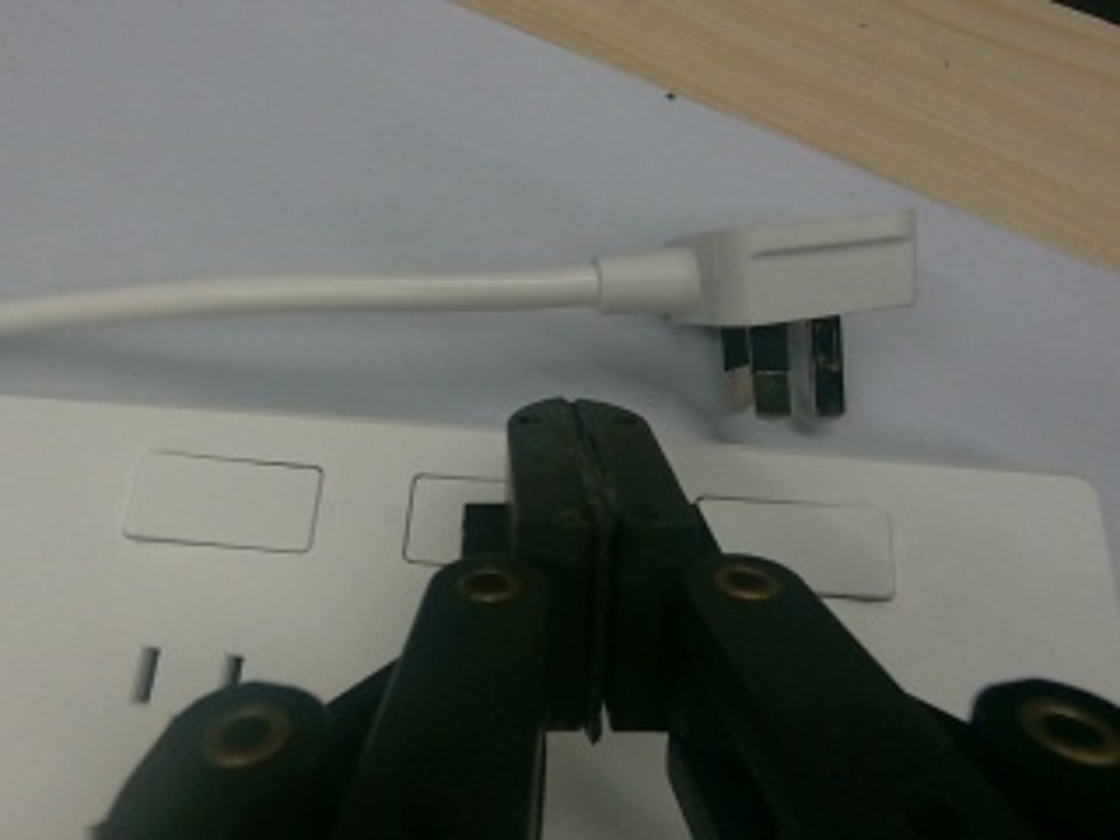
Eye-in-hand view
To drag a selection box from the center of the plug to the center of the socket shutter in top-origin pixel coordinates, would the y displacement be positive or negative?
positive
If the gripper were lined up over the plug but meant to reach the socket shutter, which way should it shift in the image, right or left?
left
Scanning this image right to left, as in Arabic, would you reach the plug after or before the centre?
before
